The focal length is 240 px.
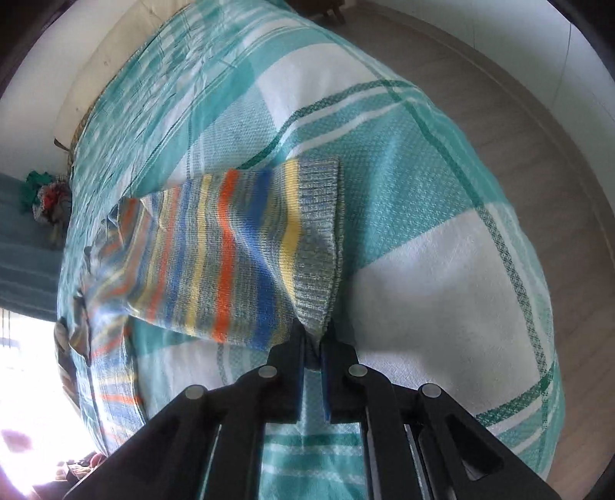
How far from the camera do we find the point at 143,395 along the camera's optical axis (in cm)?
20.3

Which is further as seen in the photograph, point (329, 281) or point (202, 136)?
point (202, 136)

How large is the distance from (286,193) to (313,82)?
94mm

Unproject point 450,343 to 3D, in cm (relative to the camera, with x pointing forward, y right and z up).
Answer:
(8.4, 5.9, -3.4)

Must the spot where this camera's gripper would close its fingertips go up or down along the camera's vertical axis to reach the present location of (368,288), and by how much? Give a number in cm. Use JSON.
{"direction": "up", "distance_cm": 2.5}

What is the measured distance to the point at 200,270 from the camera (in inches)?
6.71

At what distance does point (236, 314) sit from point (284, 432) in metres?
0.080

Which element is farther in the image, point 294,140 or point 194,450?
point 294,140

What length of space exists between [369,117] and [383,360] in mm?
133

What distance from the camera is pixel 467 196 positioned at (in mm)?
90

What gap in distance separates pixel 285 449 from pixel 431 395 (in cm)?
9.9

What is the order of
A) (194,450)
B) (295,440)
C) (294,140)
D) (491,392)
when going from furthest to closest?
1. (294,140)
2. (295,440)
3. (491,392)
4. (194,450)

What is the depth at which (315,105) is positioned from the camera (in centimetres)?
13.4

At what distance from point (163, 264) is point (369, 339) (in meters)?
0.201

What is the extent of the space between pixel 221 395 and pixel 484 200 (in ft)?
0.447

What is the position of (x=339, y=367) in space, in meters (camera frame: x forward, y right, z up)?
(0.081, 0.011, -0.038)

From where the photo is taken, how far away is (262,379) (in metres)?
0.073

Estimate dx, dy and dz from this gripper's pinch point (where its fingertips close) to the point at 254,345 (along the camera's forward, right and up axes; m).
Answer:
(0.007, -0.036, -0.013)

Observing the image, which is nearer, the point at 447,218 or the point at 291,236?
the point at 447,218

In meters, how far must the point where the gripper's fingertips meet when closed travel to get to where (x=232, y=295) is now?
0.059

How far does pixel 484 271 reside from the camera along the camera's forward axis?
0.081 meters

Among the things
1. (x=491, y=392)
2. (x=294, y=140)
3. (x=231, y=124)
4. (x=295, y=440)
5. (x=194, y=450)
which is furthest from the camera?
(x=231, y=124)

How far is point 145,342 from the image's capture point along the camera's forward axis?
0.696 ft

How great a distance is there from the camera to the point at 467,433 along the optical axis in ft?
0.146

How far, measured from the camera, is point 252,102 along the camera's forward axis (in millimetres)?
167

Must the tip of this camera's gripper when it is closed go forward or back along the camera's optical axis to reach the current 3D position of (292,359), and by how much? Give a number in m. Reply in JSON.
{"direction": "back", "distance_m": 0.043}

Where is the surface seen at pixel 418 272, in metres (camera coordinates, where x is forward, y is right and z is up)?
(0.098, 0.047, -0.004)
